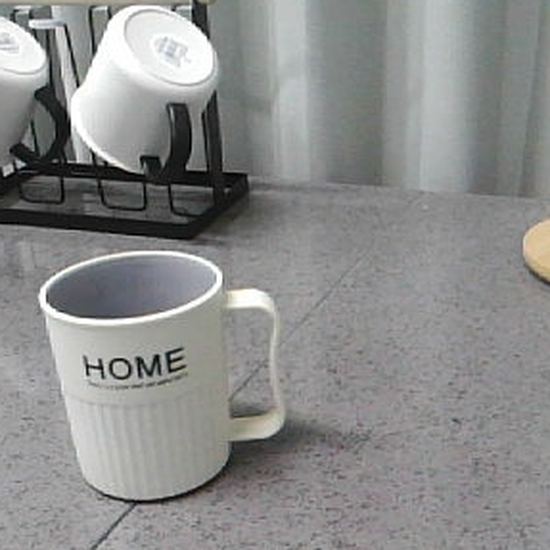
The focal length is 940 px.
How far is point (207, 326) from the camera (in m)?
0.42
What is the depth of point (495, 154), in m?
0.82
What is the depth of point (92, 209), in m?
0.80
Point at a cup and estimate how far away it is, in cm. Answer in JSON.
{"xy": [121, 297], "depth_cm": 46.0}
